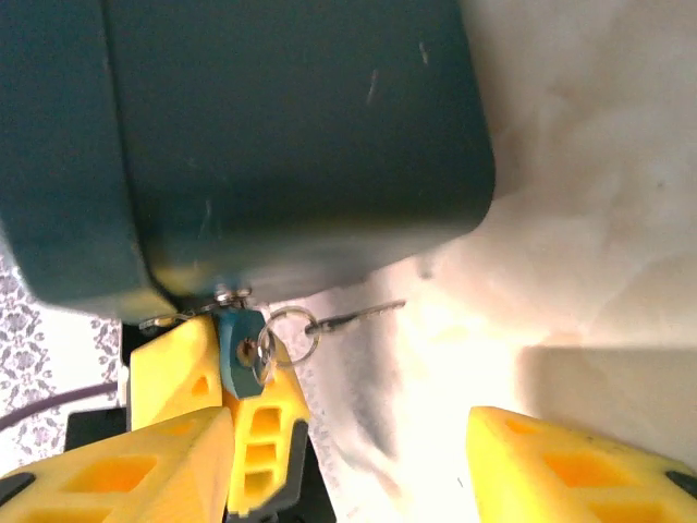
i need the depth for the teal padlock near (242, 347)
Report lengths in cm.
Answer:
12.4 cm
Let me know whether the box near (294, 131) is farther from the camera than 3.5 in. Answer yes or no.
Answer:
no
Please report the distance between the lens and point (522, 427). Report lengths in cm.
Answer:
8.0 cm
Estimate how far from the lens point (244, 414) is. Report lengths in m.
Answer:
0.128 m
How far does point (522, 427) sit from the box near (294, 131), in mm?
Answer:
67 mm
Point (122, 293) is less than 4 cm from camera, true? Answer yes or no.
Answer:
no
